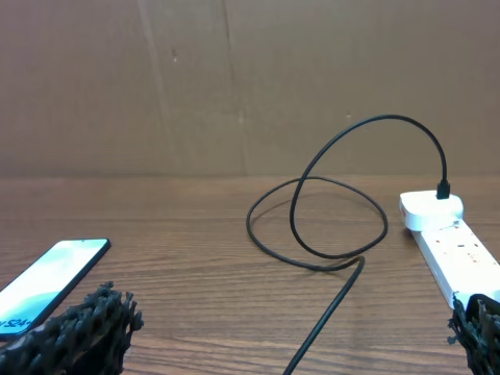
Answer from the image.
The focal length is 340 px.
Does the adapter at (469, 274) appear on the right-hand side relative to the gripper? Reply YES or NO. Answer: YES
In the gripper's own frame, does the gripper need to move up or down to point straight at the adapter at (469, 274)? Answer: Down.
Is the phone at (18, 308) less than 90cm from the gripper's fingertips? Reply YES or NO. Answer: YES
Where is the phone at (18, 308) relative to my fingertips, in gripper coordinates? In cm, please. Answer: 29.4cm left, 18.8cm down, 18.8cm forward.
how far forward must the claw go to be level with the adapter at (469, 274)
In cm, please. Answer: 19.7cm forward.
